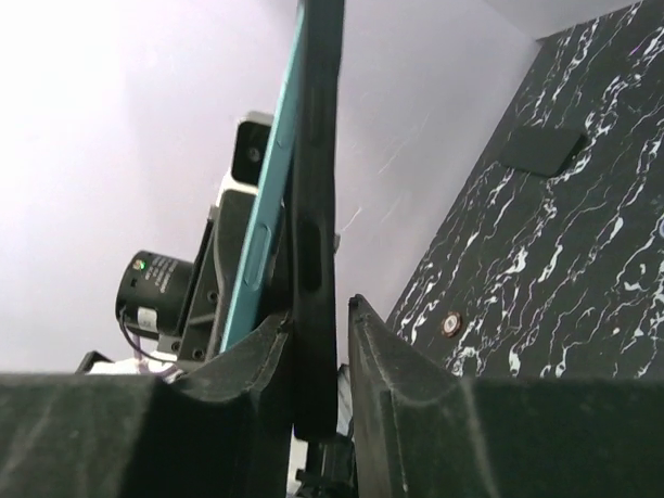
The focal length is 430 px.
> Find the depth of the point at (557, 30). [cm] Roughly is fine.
76 centimetres
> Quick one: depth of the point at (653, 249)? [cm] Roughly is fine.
42 centimetres
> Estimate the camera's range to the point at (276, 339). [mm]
101 millimetres
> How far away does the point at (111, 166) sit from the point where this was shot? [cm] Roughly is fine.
69 centimetres
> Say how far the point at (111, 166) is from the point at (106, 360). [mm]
356 millimetres
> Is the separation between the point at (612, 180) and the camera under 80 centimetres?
Yes
